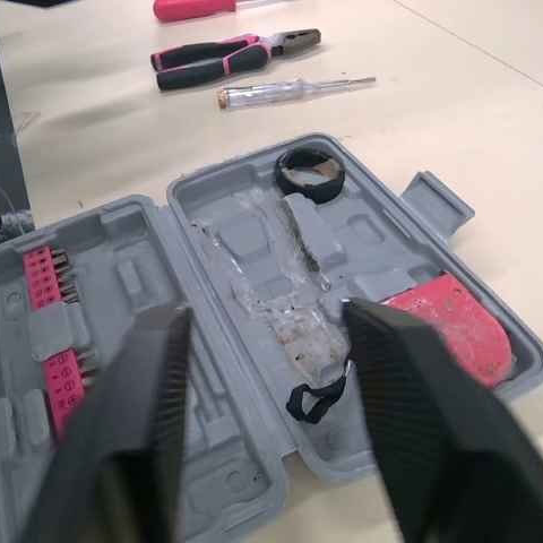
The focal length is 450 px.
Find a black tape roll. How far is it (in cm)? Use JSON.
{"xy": [298, 158], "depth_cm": 29.8}
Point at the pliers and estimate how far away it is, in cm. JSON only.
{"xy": [184, 67], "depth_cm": 39.1}
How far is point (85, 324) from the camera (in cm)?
23.6
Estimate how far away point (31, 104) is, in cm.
40.7
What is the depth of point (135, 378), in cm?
6.7
